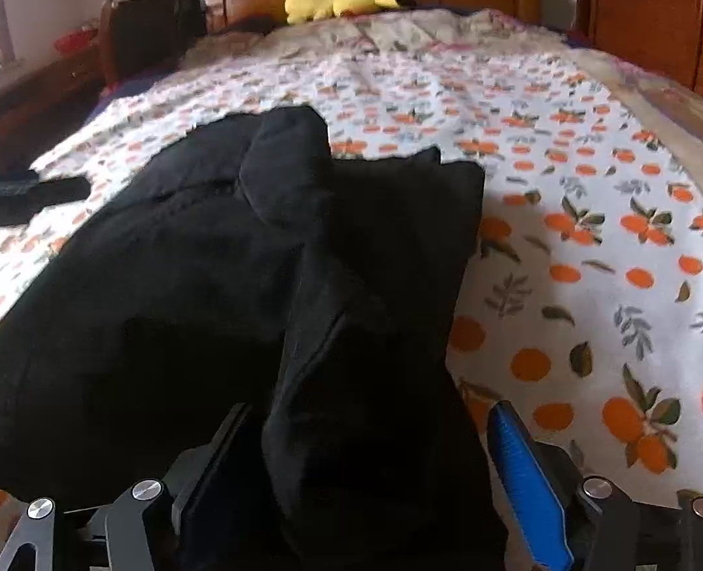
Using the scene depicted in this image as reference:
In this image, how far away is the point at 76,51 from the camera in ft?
4.054

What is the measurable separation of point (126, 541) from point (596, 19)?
63.86 inches

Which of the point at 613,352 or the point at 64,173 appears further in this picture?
the point at 64,173

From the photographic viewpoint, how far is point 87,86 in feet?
4.363

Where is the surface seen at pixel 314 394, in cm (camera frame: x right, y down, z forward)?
(-0.9, 2.7, 9.7)

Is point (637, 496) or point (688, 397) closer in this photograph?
point (637, 496)

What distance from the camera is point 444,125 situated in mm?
441

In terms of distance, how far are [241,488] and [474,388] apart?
12.3 centimetres

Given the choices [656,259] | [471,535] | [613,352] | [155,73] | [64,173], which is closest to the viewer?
[471,535]

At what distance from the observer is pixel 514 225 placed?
0.271 meters

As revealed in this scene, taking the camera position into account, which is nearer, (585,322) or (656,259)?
(585,322)

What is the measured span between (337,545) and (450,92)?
1.945 feet

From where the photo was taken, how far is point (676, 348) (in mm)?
167

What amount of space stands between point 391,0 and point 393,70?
0.784 meters

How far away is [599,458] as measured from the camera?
132 mm

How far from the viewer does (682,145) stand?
307 millimetres

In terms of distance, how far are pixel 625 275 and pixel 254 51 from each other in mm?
1406

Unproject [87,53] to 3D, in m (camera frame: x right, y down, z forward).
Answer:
(-1.200, -1.053, 1.297)

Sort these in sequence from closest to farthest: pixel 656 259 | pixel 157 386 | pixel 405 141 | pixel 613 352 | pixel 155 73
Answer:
1. pixel 157 386
2. pixel 613 352
3. pixel 656 259
4. pixel 405 141
5. pixel 155 73

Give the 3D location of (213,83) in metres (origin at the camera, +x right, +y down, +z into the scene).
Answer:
(-0.333, -0.483, 0.834)

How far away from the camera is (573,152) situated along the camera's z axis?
35.2 cm

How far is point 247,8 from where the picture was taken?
146.0 centimetres

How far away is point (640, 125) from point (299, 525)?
1.669ft
